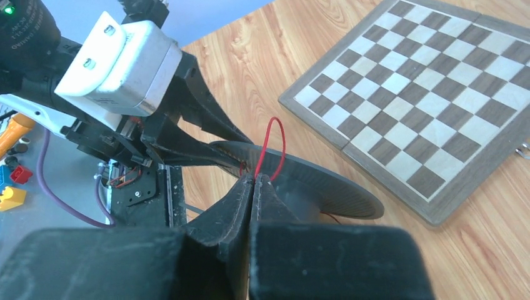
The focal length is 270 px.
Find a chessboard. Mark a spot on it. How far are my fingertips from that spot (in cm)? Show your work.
Where the fingertips would meet: at (251, 181), depth ≈ 14.9 cm
Chessboard: at (411, 96), depth ≈ 37.0 cm
Forward = object depth - fingertip depth = 37.0 - 14.9 = 22.1 cm
Right of the fingertips ≈ 21.3 cm
Down from the fingertips ≈ -9.0 cm
Distance = sqrt(forward^2 + right^2 + down^2) = sqrt(22.1^2 + 21.3^2 + (-9.0)^2) = 32.0 cm
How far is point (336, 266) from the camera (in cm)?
3.0
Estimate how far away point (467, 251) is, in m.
0.297
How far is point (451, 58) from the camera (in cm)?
37.2
